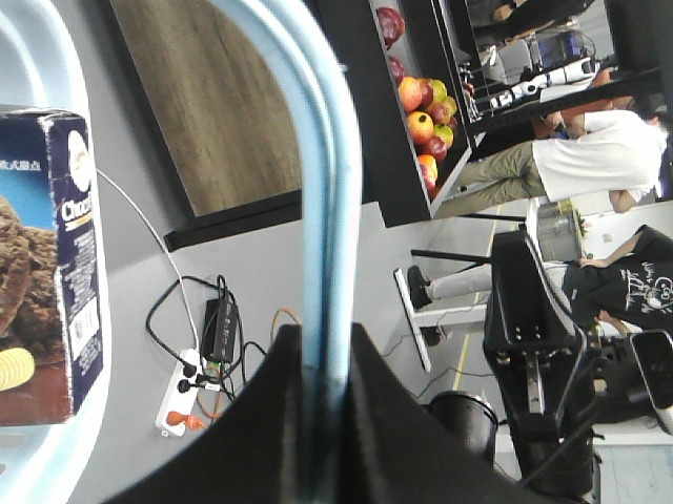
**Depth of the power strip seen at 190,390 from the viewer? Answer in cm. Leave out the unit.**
140.0

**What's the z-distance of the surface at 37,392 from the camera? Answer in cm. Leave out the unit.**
21.0

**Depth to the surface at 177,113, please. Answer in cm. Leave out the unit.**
127.0

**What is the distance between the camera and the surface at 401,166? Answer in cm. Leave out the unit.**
104.9

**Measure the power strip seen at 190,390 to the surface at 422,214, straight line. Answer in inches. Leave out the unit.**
31.6

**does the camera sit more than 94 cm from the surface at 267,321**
Yep

